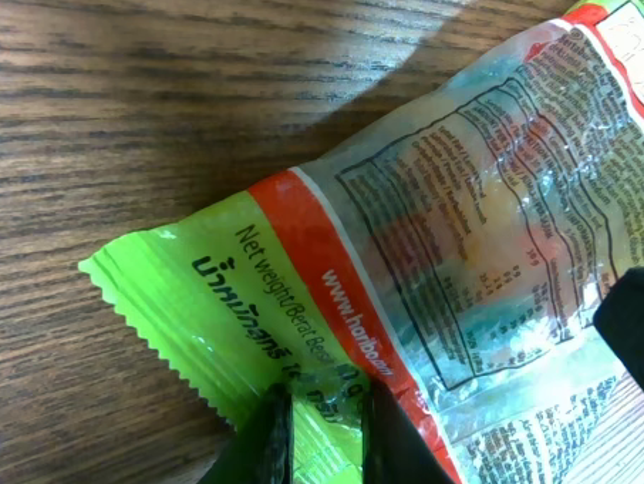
- Can you measure the surface at (336, 106) to the surface at (130, 473)? No need to be exact.
- About 0.08 m.
- camera to the surface at (130, 473) longer than camera to the surface at (485, 37)?
- Nope
- Could you estimate how far the surface at (455, 133) is from the camera? No need to be exact.
- Its depth is about 0.09 m.
- Q: distance between the surface at (485, 37) and the surface at (250, 164)? No need to be exact.
- Estimated: 0.06 m.
- How far back is the surface at (513, 476) relative to the surface at (250, 164), as seen by the camera? No need to be exact.
- I'd say 0.03 m.
- Distance, the surface at (513, 476) to the surface at (455, 133)? No need to be exact.
- About 0.08 m, straight-line.
- Estimate the distance from the camera to the surface at (336, 106). No need to be exact.
- Around 0.09 m.
- Give me the range from the camera to the surface at (277, 413). No need to be exact.
- 0.08 m from the camera.
